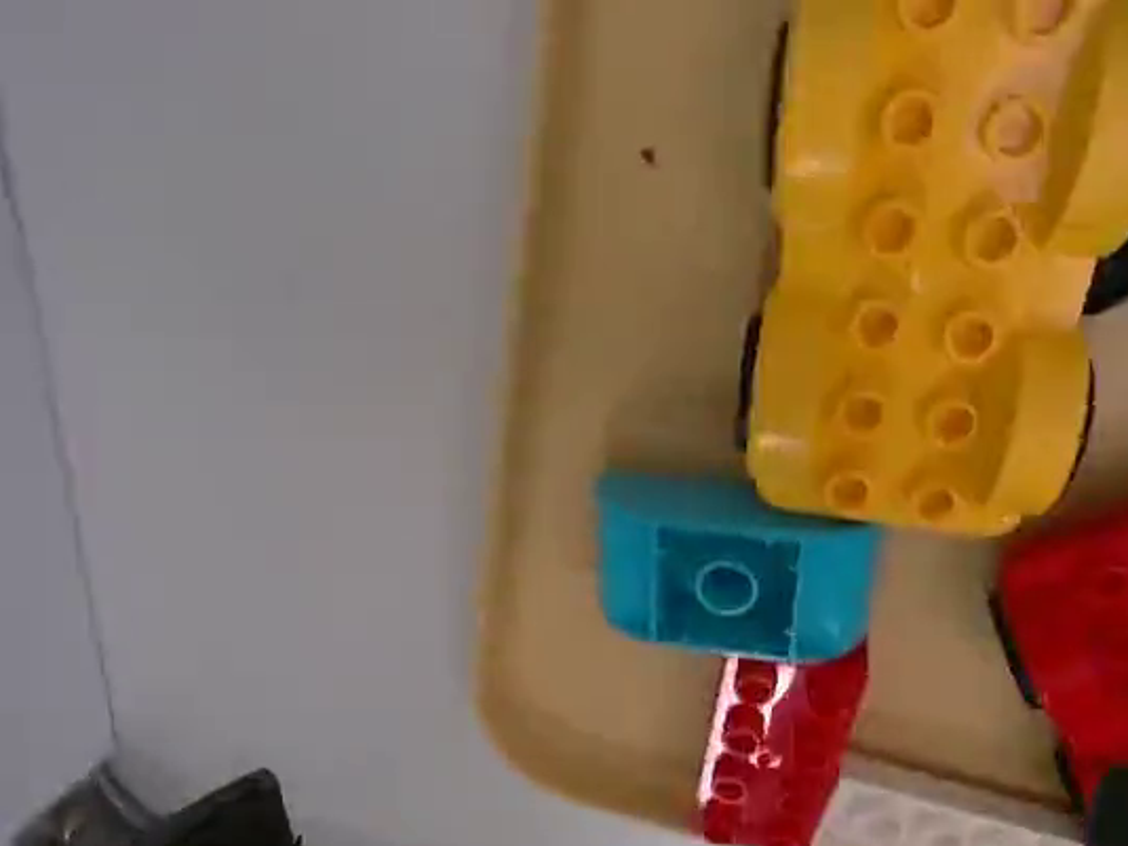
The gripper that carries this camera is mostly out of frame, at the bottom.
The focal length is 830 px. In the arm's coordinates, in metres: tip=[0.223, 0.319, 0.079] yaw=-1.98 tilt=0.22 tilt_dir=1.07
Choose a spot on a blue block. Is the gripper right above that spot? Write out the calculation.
Blue block: at (715, 570)
Spot straight below the gripper: (777, 519)
Error right in the picture ≈ -0.013 m
Error up in the picture ≈ -0.015 m
Picture right, in the arm's axes = (cos(yaw), sin(yaw)) = (cos(-1.98), sin(-1.98)) = (-0.398, -0.917)
Picture up, in the arm's axes = (-sin(yaw), cos(yaw)) = (0.917, -0.398)
Move = error right × picture right + error up × picture up = -0.013 × (-0.398, -0.917) + (-0.015) × (0.917, -0.398) = (-0.009, 0.018) m
Target = tip + move = (0.223, 0.319) + (-0.009, 0.018) = (0.214, 0.337) m
Distance to move = √((-0.009)² + 0.018²) = 0.02012 m
Lined up (within 0.02 m)? 0.02012 ≥ 0.02, so no
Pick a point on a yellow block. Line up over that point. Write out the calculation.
Yellow block: at (949, 201)
Spot straight below the gripper: (777, 519)
Error right in the picture ≈ 0.026 m
Error up in the picture ≈ 0.060 m
Picture right, in the arm's axes = (cos(yaw), sin(yaw)) = (cos(-1.98), sin(-1.98)) = (-0.398, -0.917)
Picture up, in the arm's axes = (-sin(yaw), cos(yaw)) = (0.917, -0.398)
Move = error right × picture right + error up × picture up = 0.026 × (-0.398, -0.917) + 0.060 × (0.917, -0.398) = (0.045, -0.048) m
Target = tip + move = (0.223, 0.319) + (0.045, -0.048) = (0.268, 0.271) m
Distance to move = √(0.045² + (-0.048)²) = 0.066 m
Lined up before moving (within 0.02 m)? 0.066 ≥ 0.02, so no
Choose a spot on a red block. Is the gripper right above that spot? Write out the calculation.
Red block: at (781, 733)
Spot straight below the gripper: (777, 519)
Error right in the picture ≈ 0.002 m
Error up in the picture ≈ -0.060 m
Picture right, in the arm's axes = (cos(yaw), sin(yaw)) = (cos(-1.98), sin(-1.98)) = (-0.398, -0.917)
Picture up, in the arm's axes = (-sin(yaw), cos(yaw)) = (0.917, -0.398)
Move = error right × picture right + error up × picture up = 0.002 × (-0.398, -0.917) + (-0.060) × (0.917, -0.398) = (-0.056, 0.022) m
Target = tip + move = (0.223, 0.319) + (-0.056, 0.022) = (0.167, 0.341) m
Distance to move = √((-0.056)² + 0.022²) = 0.060 m
Lined up (within 0.02 m)? 0.060 ≥ 0.02, so no
